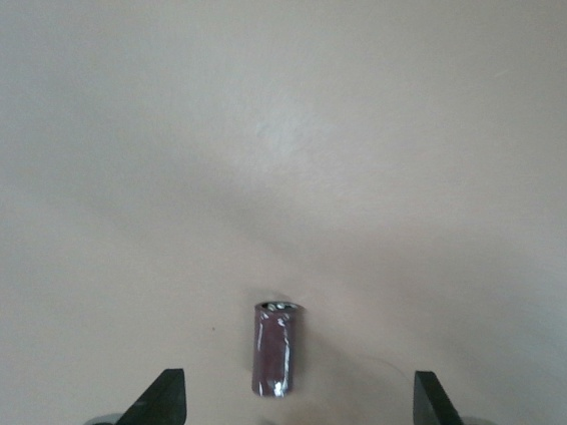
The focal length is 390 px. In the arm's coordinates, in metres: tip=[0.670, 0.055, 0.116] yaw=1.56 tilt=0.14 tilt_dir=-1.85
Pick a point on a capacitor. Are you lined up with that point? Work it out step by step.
Capacitor: at (274, 350)
Going straight down, the gripper lands at: (332, 322)
Offset right in the image ~ -0.038 m
Offset up in the image ~ -0.015 m
Image right, in the arm's axes = (cos(yaw), sin(yaw)) = (cos(1.56), sin(1.56)) = (0.011, 1.000)
Image up, in the arm's axes = (-sin(yaw), cos(yaw)) = (-1.000, 0.011)
Move = offset right * image right + offset up * image up = -0.038 * (0.011, 1.000) + (-0.015) * (-1.000, 0.011) = (0.015, -0.038) m
Goal = tip + move = (0.670, 0.055) + (0.015, -0.038) = (0.685, 0.017) m
Length of the move = sqrt(0.015**2 + (-0.038)**2) = 0.041 m
Lined up (within 0.02 m)? 0.041 >= 0.02, so no
